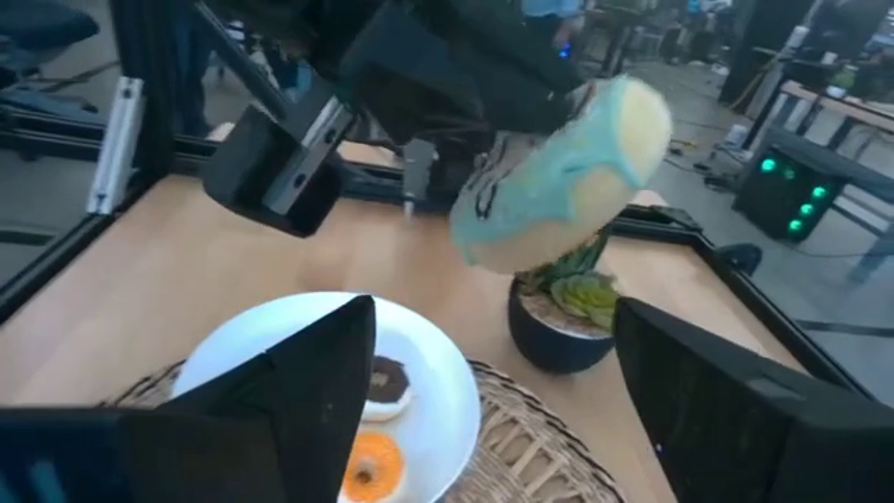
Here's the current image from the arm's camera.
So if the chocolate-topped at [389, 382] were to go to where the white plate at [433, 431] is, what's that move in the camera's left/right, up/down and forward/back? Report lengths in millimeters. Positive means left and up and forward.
[-31, -31, -9]
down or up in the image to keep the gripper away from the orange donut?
up
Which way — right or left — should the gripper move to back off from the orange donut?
right
